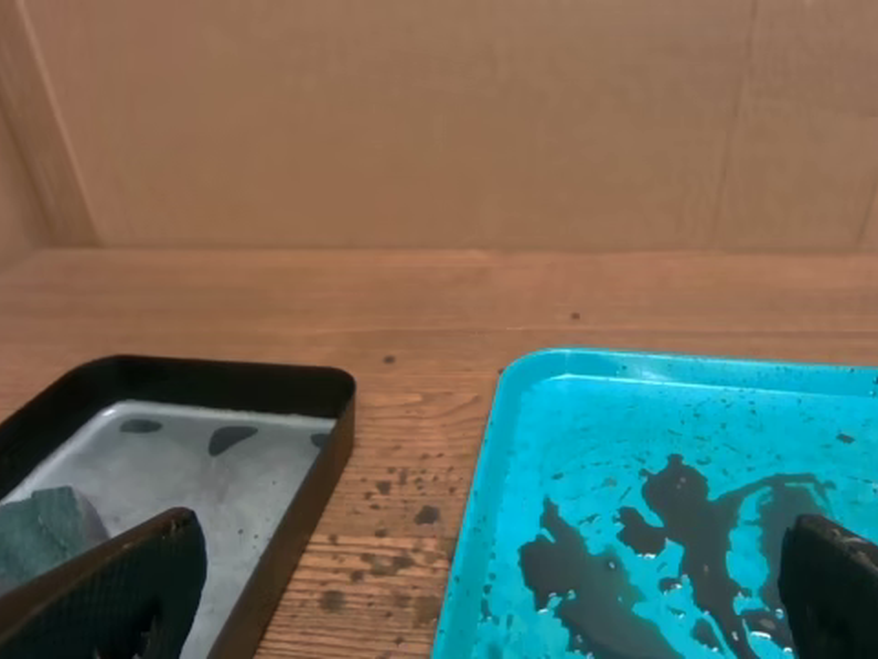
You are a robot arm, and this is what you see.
Query: Estimate how much forward motion is left before the fingertips draw even with the wet tray at (661, 456).
Result: 20.3 cm
Query: In the left-right direction, how far is the wet tray at (661, 456) from the fingers?
Result: right by 9.6 cm
